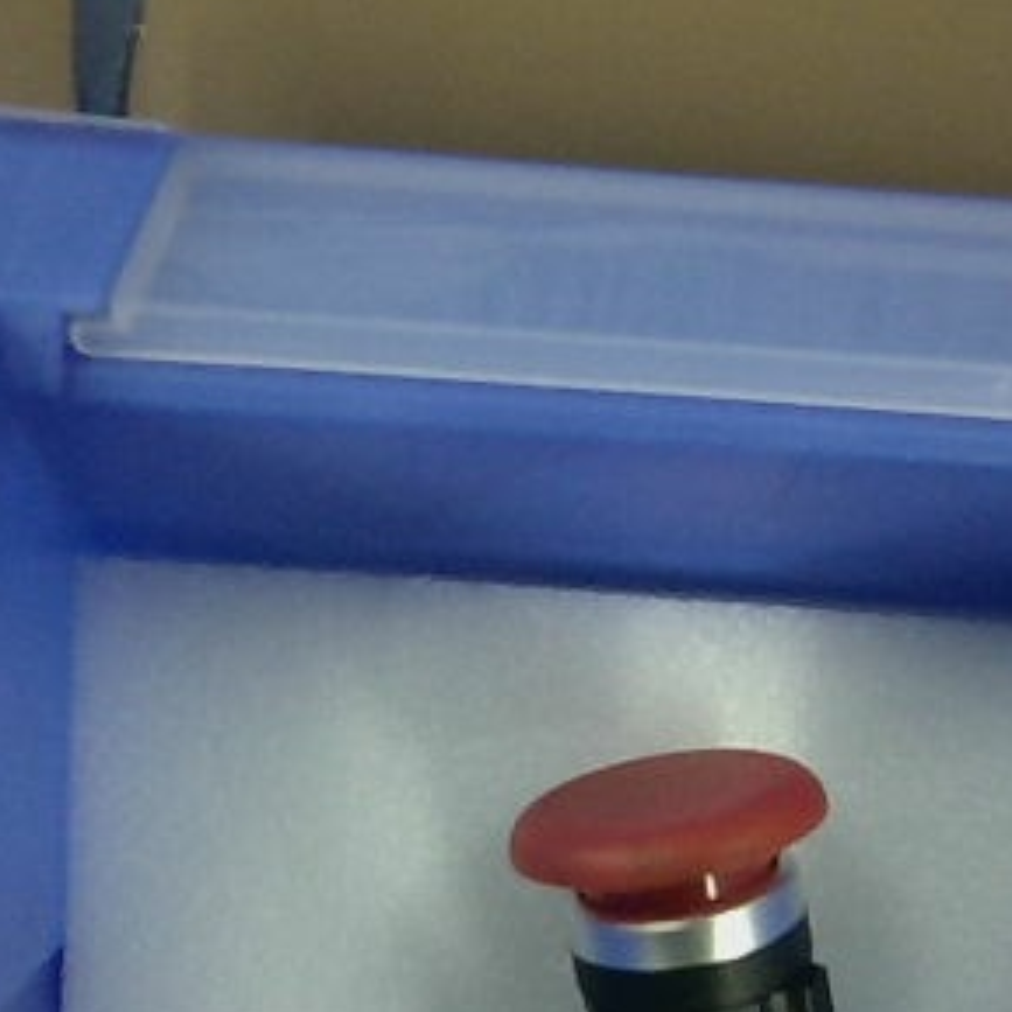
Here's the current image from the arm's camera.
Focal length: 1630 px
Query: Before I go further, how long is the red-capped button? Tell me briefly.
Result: Somewhere around 1.5 inches.
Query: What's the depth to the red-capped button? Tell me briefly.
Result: 7.4 inches from the camera.
